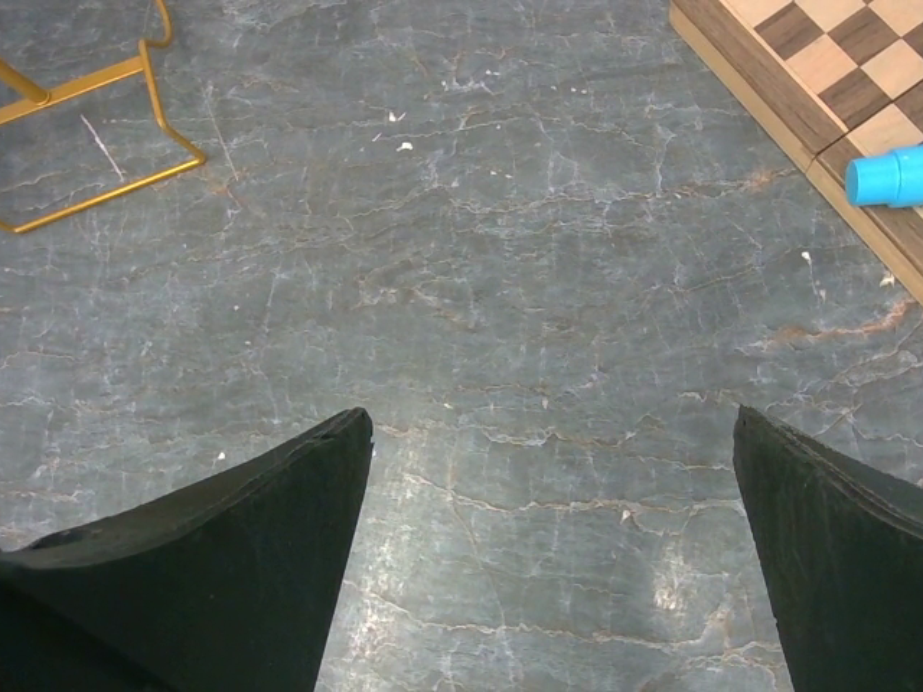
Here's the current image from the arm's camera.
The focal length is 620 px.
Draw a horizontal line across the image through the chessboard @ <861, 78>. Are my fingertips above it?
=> no
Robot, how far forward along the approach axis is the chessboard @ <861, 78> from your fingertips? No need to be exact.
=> 271 millimetres
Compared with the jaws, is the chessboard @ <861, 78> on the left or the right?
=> right
